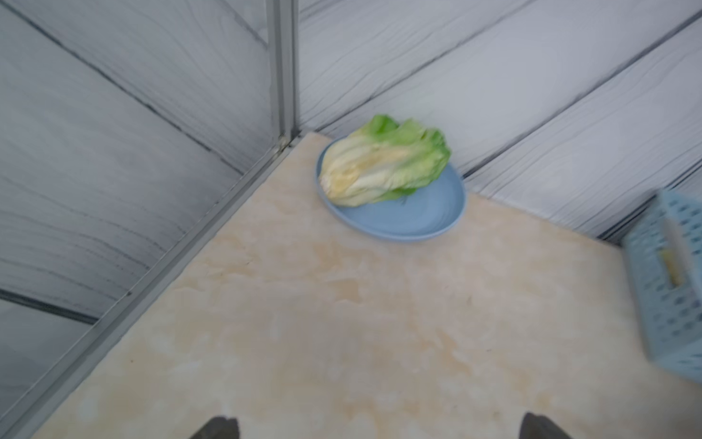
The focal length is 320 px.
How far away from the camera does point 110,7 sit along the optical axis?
244 mm

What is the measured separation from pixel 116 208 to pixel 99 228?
20 mm

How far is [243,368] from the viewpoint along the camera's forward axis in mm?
253

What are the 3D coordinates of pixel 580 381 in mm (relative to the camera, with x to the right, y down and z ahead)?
(214, 141, 279)

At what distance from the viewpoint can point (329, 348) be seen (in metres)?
0.271

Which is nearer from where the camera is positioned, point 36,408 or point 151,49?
point 36,408

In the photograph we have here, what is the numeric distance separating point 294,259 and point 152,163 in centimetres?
15.9

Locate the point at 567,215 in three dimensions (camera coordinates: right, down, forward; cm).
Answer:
(29.2, -0.5, 41.9)

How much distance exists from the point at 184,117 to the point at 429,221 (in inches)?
11.07

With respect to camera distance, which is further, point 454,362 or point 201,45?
point 201,45

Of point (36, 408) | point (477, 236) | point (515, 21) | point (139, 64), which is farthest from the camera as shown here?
point (477, 236)

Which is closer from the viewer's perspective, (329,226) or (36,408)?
(36,408)

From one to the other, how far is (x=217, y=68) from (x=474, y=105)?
0.292 m

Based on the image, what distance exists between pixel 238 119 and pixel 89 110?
175mm

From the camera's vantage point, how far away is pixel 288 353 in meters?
0.264

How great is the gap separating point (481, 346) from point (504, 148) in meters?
0.236

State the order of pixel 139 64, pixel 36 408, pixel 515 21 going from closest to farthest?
pixel 36 408, pixel 139 64, pixel 515 21

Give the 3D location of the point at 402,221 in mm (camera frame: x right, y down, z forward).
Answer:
(60, 3, 362)

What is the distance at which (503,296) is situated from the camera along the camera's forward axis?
0.328 m

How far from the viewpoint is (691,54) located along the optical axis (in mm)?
301

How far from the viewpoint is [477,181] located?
0.438m

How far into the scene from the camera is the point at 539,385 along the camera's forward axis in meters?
0.272

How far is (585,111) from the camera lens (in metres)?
0.352
